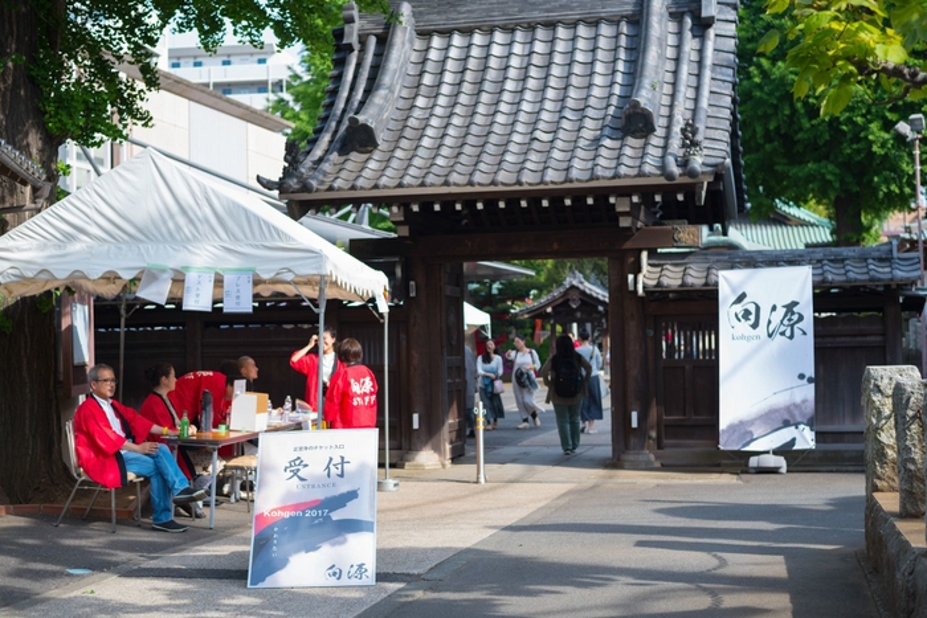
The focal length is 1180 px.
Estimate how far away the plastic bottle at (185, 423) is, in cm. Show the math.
Edges: (184, 410), (184, 438)
Actual span ≈ 26.1 cm
Span in pixels = 438 - 410 = 28 px
Depth = focal length * actual span / span in pixels = 1180 * 26.1 / 28 = 1099.9 cm
